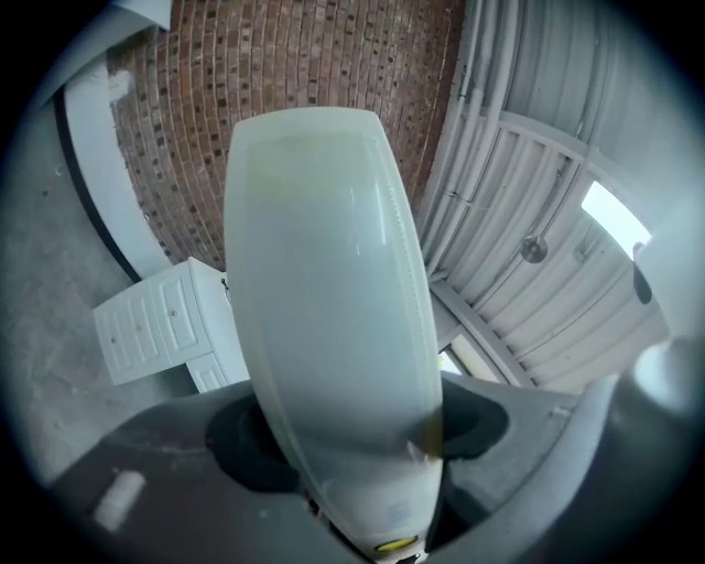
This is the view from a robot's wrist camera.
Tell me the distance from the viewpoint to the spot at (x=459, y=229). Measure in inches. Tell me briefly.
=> The spot at (x=459, y=229) sits 62.3 in from the camera.
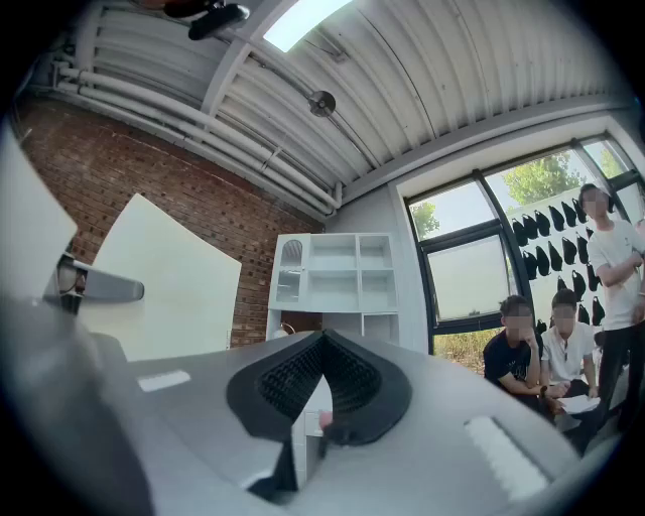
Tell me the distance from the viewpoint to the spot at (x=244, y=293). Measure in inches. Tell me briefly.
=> The spot at (x=244, y=293) sits 46.1 in from the camera.
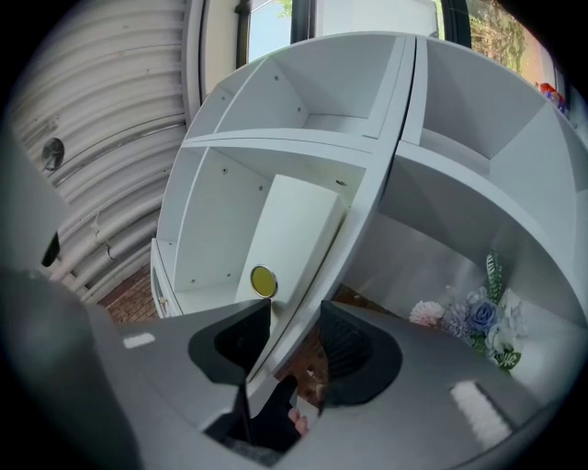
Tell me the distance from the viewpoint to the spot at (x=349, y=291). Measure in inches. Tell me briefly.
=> The spot at (x=349, y=291) sits 30.3 in from the camera.
